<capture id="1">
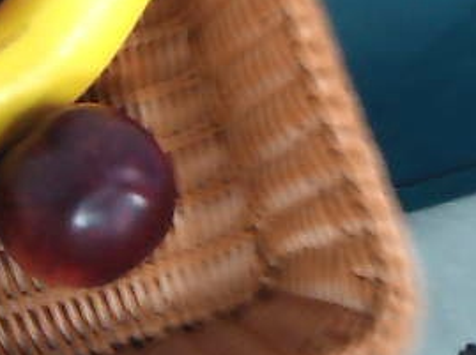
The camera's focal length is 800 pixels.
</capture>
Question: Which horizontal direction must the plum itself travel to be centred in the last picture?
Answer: Right.

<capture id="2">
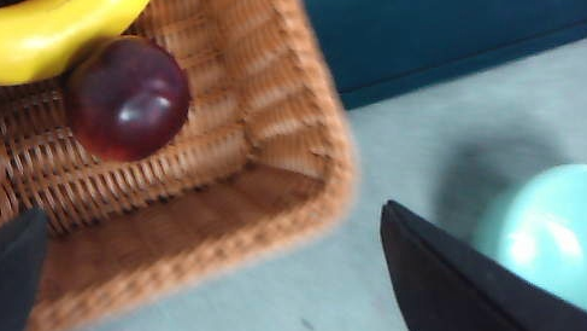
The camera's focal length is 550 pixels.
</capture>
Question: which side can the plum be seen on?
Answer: Left.

